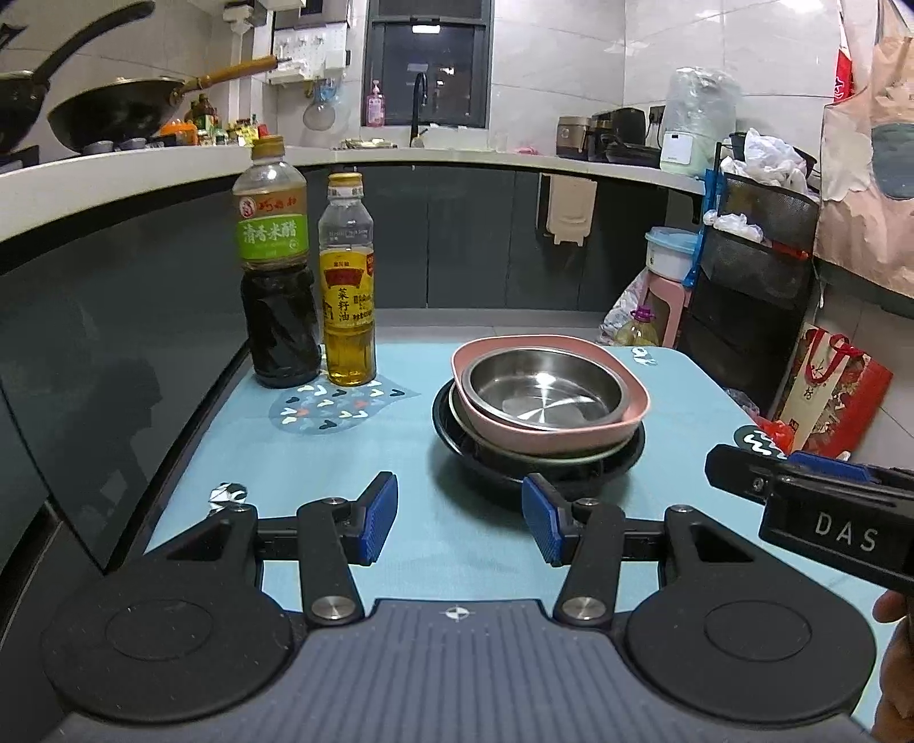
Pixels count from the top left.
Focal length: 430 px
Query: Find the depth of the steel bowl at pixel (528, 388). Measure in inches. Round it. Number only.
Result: 13
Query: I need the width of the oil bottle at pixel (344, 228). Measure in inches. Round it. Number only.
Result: 2
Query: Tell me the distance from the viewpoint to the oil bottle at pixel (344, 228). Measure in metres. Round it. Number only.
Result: 0.36
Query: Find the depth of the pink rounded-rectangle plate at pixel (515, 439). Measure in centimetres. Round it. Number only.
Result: 26
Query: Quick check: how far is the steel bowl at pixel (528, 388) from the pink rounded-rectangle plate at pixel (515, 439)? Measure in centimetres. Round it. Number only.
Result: 9
